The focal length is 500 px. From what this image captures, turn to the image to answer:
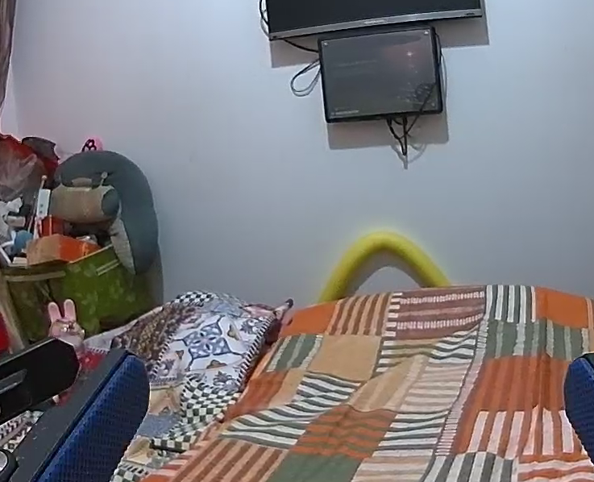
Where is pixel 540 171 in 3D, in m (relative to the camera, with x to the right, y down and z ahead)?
(0.822, -0.235, 1.537)

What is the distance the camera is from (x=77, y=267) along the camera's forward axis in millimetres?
1635

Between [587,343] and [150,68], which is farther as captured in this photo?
[150,68]

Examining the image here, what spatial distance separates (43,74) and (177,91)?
76.2 centimetres

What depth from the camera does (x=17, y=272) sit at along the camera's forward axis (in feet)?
5.446

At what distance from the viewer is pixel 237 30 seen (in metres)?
1.714

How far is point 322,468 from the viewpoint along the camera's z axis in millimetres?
563

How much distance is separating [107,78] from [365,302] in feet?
4.950

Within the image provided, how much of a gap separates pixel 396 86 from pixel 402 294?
0.784 meters

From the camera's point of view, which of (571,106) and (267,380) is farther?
(571,106)

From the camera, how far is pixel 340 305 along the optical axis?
1086 millimetres

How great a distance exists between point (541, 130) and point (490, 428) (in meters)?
1.269

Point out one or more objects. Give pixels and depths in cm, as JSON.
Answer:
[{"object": "striped patchwork quilt", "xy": [449, 412], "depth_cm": 61.6}]

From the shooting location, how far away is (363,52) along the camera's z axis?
153.1 centimetres

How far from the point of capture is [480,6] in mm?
1398

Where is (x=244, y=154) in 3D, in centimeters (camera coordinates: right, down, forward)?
(-19.6, -31.8, 181.9)

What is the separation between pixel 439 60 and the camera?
1501mm
